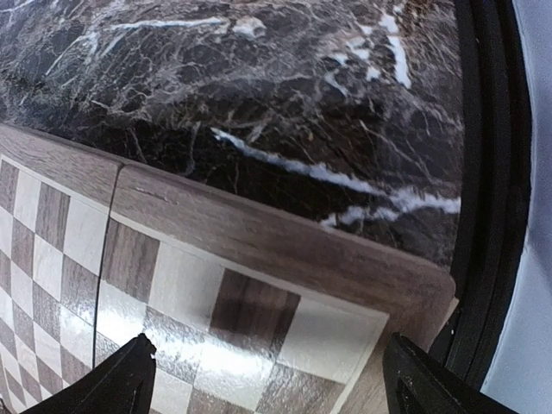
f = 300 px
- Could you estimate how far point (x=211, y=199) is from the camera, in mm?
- ~108 mm
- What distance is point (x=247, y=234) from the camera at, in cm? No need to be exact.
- ~10 cm
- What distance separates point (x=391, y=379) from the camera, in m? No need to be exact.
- ~0.09 m
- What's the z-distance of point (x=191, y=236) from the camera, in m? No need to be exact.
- ~0.11 m
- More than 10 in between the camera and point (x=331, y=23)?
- No
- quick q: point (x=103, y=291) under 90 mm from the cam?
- No
